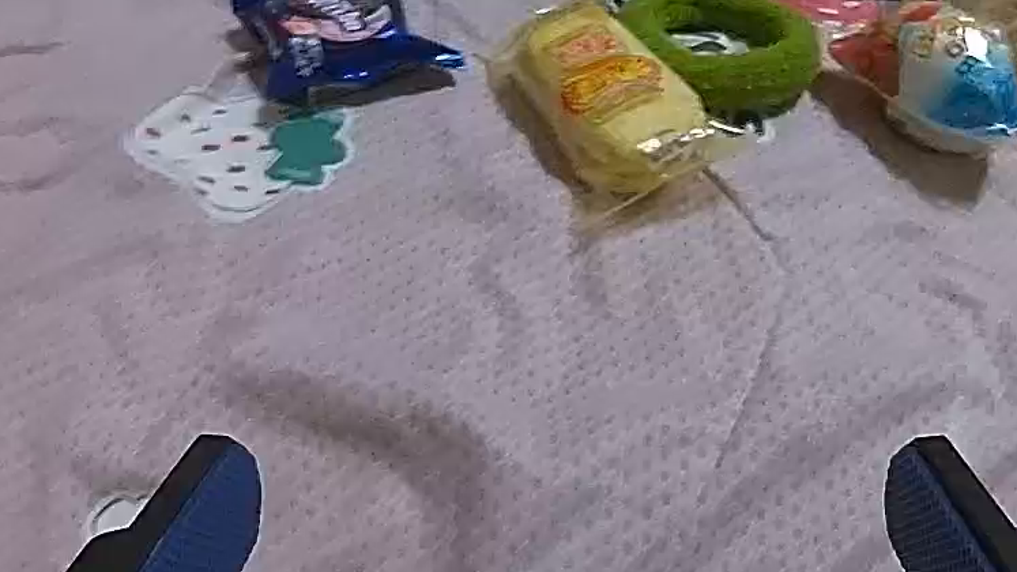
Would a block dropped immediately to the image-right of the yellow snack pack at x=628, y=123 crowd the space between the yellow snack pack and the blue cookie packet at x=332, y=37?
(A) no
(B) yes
(A) no
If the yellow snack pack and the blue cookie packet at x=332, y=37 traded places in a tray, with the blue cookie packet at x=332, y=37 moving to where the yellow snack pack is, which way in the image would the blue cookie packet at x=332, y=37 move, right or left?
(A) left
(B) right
(B) right
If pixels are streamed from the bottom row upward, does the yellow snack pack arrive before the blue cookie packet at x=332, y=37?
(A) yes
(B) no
(A) yes
